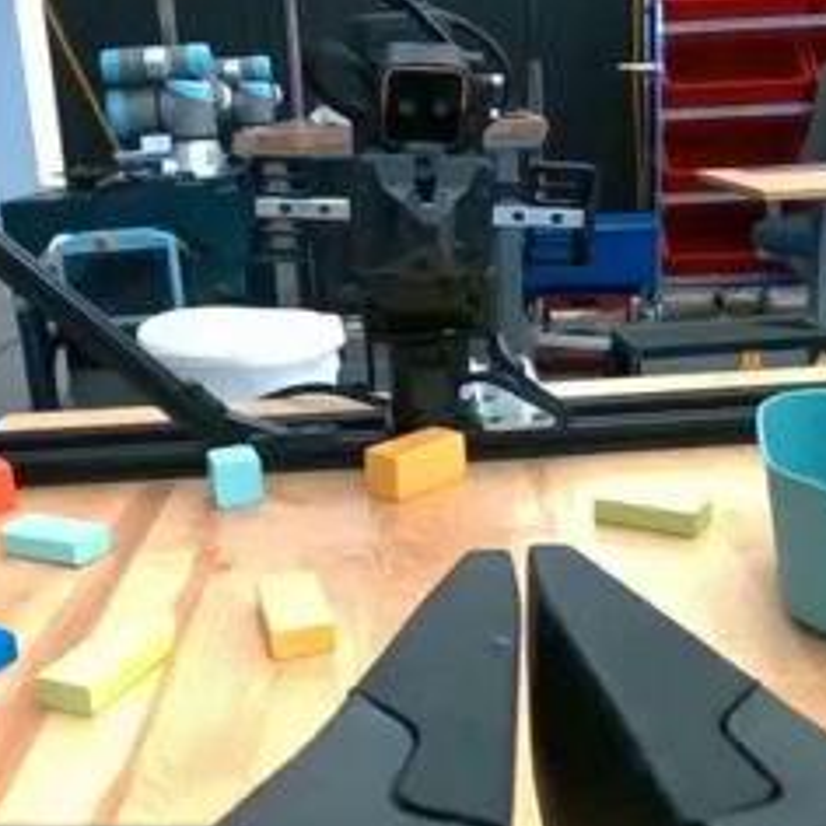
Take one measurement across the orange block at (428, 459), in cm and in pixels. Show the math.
Real size ~ 6.5 cm
Edges: (370, 479), (463, 448)
Size in pixels = sqrt((463 - 370)**2 + (479 - 448)**2) = 98 px
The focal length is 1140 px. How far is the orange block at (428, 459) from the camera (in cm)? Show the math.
Depth = focal length * real size / size in pixels = 1140 * 6.5 / 98 = 75.6 cm
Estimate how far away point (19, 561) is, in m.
0.643
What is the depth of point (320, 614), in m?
0.533
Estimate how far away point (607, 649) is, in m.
0.082
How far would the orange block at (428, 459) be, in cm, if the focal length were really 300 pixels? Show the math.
Depth = focal length * real size / size in pixels = 300 * 6.5 / 98 = 19.9 cm
